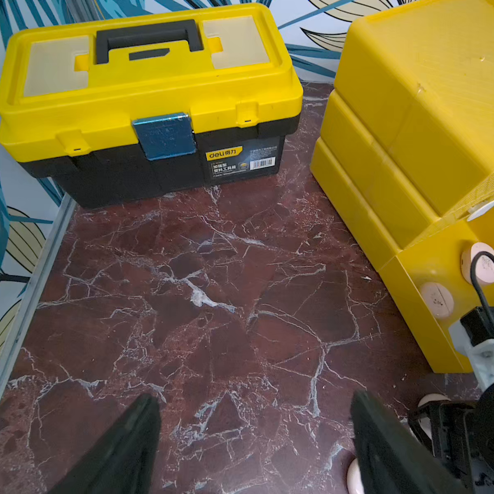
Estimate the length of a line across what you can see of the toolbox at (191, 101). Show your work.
True span ≈ 34.7 cm
Opposite edges: (0, 126), (302, 88)
Apparent span = √((302 - 0)² + (126 - 88)²) = 304 px
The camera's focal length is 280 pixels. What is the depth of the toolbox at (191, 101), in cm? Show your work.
Distance from the camera = focal length · true span / apparent span = 280 · 34.7 / 304 = 32.0 cm
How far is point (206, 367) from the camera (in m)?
0.36
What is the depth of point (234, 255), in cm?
42.4
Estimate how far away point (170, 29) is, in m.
0.35
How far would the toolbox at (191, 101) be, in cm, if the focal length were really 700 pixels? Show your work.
Distance from the camera = focal length · true span / apparent span = 700 · 34.7 / 304 = 79.9 cm
